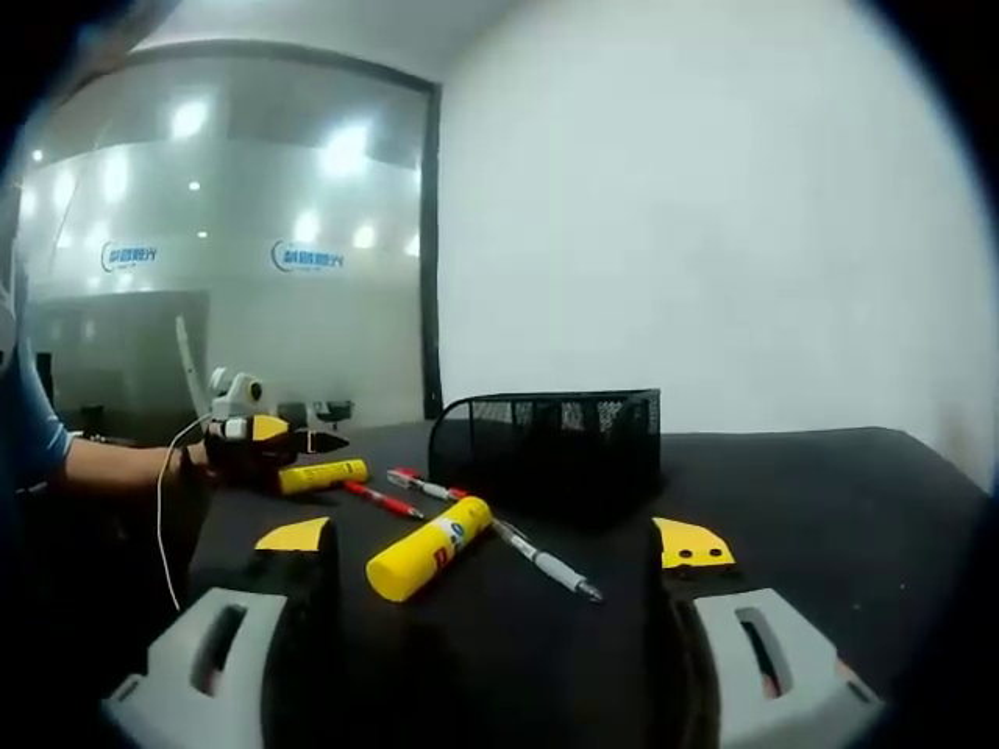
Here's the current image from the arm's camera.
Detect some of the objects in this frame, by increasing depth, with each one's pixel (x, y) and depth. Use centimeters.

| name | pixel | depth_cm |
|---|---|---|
| yellow cylindrical tube | [400, 570] | 14.5 |
| white pen | [548, 564] | 17.1 |
| red pen | [389, 503] | 28.9 |
| yellow cylindrical tube | [319, 476] | 33.0 |
| red pen | [405, 478] | 37.1 |

